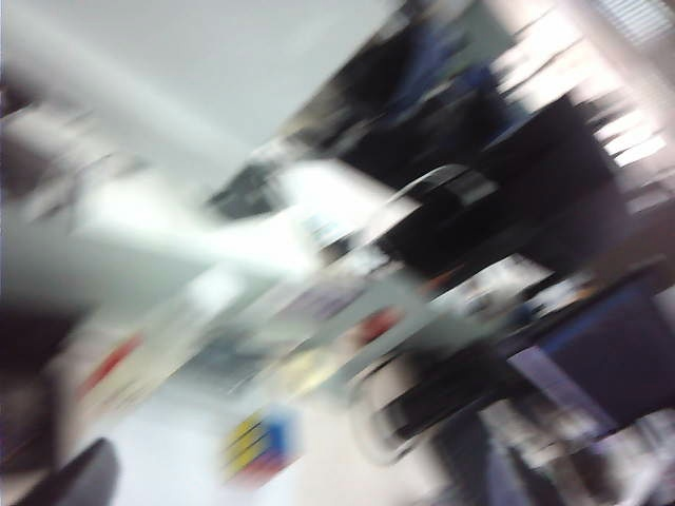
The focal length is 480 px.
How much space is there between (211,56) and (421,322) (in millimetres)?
536

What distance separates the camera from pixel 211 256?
569 millimetres

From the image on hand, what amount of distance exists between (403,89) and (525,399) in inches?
80.27

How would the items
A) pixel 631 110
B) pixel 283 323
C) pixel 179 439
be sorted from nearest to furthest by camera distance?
1. pixel 179 439
2. pixel 283 323
3. pixel 631 110

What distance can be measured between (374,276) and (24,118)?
47.2cm

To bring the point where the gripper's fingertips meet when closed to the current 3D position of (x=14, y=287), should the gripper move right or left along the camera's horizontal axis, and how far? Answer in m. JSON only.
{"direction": "left", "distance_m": 0.304}

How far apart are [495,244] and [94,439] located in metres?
0.784

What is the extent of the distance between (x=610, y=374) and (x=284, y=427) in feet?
2.869

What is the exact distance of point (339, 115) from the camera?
9.249 feet

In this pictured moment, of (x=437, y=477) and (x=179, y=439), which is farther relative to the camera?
(x=437, y=477)

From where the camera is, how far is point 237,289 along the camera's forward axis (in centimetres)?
62.8

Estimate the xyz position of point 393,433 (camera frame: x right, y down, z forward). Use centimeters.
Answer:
(8.8, 33.4, 89.1)

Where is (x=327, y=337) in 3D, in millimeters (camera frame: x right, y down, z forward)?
(-32, 140, 798)

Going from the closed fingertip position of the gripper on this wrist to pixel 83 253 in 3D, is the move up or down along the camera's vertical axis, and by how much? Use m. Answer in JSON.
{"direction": "up", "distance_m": 0.039}

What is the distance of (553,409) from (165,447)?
0.965 metres

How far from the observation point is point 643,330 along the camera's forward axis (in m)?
1.111

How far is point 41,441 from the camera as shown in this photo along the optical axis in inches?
18.68

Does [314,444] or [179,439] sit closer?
[179,439]

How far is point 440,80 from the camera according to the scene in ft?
9.059

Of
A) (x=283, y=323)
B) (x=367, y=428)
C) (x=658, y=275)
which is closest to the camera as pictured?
(x=283, y=323)

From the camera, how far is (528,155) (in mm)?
1067

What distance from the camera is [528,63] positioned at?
11.676 feet

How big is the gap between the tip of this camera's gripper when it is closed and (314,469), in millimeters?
698

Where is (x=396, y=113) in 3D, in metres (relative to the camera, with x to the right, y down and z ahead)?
(0.286, -0.815, 2.769)

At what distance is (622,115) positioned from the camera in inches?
136.07

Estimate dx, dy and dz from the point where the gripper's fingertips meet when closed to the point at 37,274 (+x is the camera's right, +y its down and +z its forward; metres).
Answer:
(-0.282, -0.019, 0.358)
